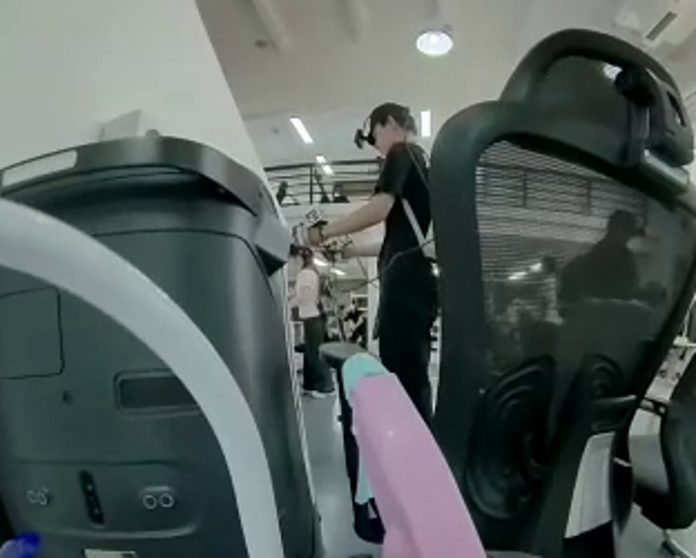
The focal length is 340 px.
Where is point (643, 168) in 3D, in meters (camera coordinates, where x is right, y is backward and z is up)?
(0.314, -0.304, 0.150)

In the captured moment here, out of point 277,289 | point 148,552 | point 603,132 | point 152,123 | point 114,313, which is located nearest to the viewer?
point 114,313

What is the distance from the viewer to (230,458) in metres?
0.109

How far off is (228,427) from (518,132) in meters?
0.347

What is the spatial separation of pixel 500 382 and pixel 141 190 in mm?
534

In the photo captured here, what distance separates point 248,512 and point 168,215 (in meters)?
0.434

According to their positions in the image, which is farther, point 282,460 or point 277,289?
point 277,289

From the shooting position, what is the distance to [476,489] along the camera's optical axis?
381 mm

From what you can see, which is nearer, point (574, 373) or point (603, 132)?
point (603, 132)

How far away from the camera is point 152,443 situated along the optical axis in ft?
1.335

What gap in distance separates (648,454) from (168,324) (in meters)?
0.866

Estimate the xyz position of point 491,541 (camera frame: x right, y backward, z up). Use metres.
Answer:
(0.199, -0.350, -0.367)

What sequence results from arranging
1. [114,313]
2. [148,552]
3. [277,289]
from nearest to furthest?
[114,313] < [148,552] < [277,289]

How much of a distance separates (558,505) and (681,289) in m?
0.412

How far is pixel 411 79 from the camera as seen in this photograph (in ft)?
17.784

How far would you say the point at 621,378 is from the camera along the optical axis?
42.9 cm

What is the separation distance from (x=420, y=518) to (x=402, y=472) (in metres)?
0.014

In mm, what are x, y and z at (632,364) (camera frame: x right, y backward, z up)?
(471, -429, -113)

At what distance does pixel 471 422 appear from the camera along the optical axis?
36.3cm

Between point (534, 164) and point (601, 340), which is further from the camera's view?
point (601, 340)

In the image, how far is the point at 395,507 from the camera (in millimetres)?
73

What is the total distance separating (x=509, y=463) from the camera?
38.8 centimetres

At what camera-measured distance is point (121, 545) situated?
14.82 inches
